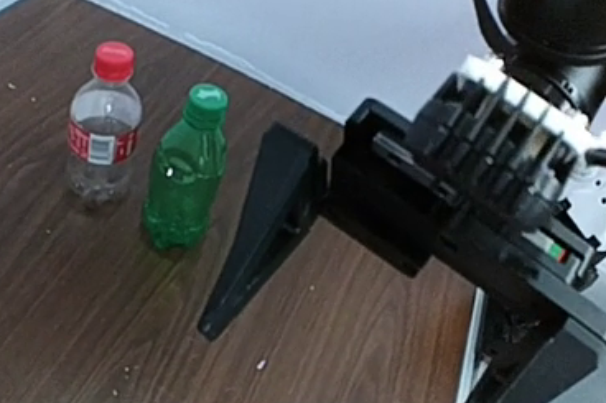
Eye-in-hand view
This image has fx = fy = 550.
Width of the green bottle @ column 181, row 185 greater than 4 centimetres?
=> yes
What distance separates the red-labelled bottle @ column 102, row 135 from the camera in cm? Tell me briefly.
=> Roughly 41.7 centimetres from the viewpoint.
